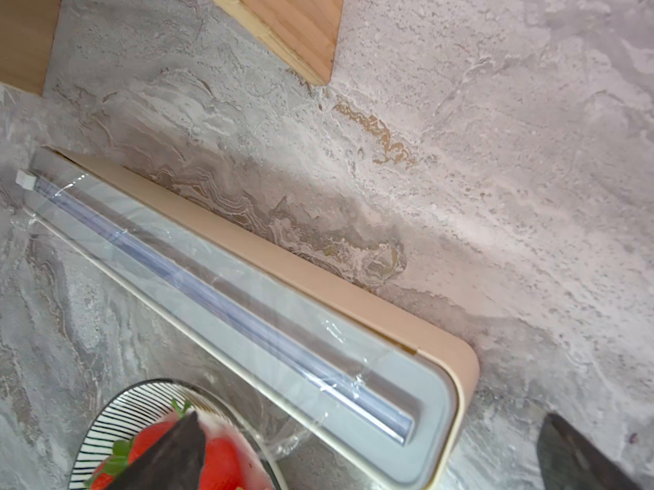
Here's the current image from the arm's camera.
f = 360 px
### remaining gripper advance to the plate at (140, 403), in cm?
10.9 centimeters.

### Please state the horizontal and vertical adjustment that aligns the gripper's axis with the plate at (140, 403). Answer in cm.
Left 15.6 centimeters; down 12.3 centimeters.

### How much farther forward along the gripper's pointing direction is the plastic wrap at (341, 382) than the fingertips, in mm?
50 millimeters.

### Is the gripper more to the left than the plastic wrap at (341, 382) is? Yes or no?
No.

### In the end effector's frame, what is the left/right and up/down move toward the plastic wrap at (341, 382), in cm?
Left 1.1 centimeters; down 3.7 centimeters.

